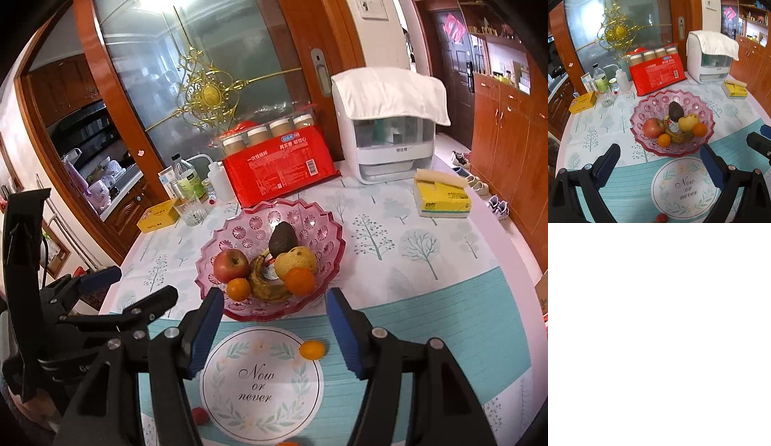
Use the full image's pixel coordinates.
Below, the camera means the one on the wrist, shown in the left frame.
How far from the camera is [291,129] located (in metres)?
0.506

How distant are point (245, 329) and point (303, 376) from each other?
0.130 meters

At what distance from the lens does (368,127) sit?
1.304 ft

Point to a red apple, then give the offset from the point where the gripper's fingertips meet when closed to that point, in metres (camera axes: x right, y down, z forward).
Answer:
(232, 266), offset (-0.075, 0.015, 0.224)

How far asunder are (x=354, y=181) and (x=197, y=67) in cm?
61.1

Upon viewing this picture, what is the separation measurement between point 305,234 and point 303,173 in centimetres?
20.4

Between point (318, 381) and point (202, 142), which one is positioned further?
point (202, 142)

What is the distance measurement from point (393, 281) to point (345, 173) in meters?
0.380

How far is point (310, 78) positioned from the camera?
0.486m

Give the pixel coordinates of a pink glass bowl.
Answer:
[240, 220]

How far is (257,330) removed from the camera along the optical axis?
331 mm

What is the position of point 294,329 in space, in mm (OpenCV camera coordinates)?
(32, 151, 314)

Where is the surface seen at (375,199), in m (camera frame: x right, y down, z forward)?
(0.250, -0.091, 0.467)

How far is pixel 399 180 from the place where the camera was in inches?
19.31

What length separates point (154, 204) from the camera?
168.4 cm

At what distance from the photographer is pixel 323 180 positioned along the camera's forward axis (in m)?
0.585

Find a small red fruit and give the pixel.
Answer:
[199, 416]

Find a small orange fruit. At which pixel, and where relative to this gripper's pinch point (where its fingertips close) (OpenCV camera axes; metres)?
[312,350], offset (0.051, 0.123, 0.130)

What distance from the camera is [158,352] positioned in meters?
0.061

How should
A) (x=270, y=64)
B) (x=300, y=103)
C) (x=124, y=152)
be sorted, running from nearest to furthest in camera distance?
(x=270, y=64) < (x=300, y=103) < (x=124, y=152)

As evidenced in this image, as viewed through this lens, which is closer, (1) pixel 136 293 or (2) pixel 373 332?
(2) pixel 373 332
